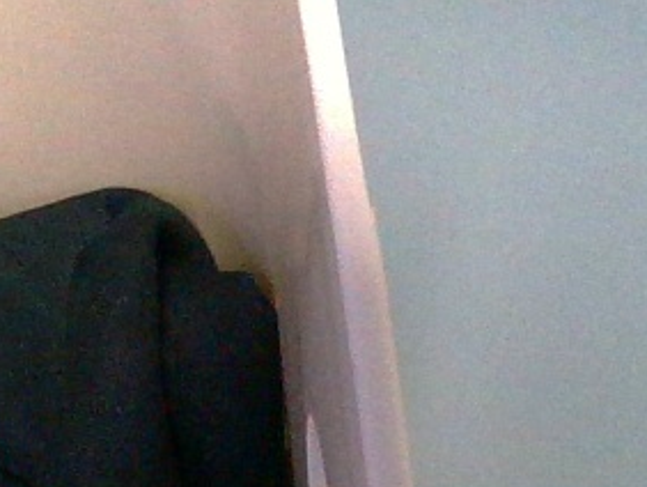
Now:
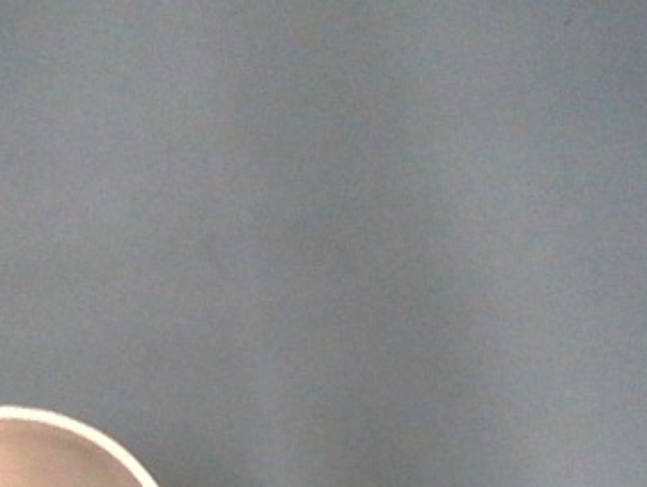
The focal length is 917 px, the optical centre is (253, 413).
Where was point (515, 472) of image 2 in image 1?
out of view
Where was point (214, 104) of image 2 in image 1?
out of view
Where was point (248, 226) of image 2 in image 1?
out of view
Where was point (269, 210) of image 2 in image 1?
out of view
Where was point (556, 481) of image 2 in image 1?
out of view
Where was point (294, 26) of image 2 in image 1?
out of view
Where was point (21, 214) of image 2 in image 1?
out of view
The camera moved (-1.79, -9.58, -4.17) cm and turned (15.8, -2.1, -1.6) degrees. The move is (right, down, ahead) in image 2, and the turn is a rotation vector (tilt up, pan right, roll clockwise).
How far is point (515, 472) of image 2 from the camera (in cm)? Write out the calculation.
In image 1: out of view, so can't triangulate
Depth ≈ 46.1 cm
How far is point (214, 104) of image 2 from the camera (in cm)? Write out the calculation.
In image 1: out of view, so can't triangulate
Depth ≈ 58.2 cm
